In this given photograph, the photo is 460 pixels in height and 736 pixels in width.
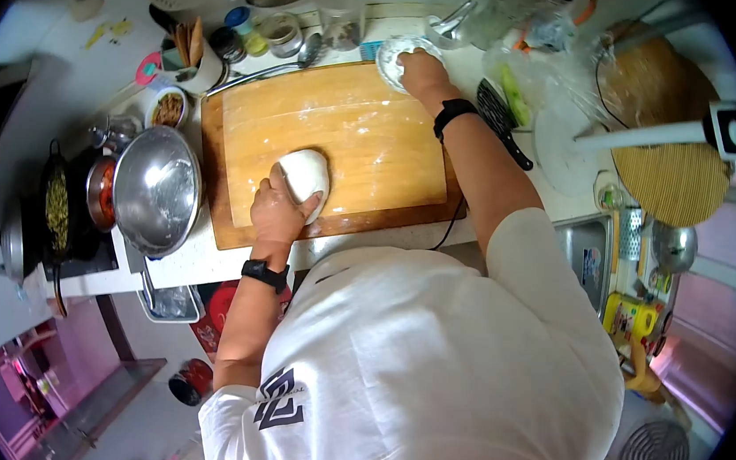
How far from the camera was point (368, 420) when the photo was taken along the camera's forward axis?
158 millimetres

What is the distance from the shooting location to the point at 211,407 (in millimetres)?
236

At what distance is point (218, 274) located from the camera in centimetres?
59.8

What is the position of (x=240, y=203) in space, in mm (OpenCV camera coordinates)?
(-268, -58, 530)

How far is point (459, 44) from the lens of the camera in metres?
0.537

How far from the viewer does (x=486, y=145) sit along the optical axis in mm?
302

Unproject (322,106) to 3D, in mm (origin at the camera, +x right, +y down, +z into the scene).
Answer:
(-92, -255, 516)

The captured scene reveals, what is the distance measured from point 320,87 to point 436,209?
35.9cm

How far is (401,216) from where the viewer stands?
57.7cm

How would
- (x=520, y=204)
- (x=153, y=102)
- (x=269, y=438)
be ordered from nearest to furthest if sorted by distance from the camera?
(x=269, y=438) < (x=520, y=204) < (x=153, y=102)

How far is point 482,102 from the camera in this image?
0.547m

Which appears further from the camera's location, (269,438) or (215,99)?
(215,99)

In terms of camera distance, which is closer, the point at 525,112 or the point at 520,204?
the point at 520,204

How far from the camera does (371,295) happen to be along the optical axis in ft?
0.830

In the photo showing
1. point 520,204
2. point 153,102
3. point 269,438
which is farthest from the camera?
point 153,102

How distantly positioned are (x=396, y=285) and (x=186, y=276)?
61.4 centimetres

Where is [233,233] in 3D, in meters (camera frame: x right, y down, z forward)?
(-0.299, 0.006, 0.556)

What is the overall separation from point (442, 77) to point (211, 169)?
20.22 inches

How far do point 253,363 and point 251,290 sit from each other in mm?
113

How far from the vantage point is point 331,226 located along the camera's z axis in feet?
1.871

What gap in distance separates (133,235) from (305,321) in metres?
0.544

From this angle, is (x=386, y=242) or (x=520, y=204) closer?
(x=520, y=204)

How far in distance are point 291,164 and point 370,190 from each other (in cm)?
16.6
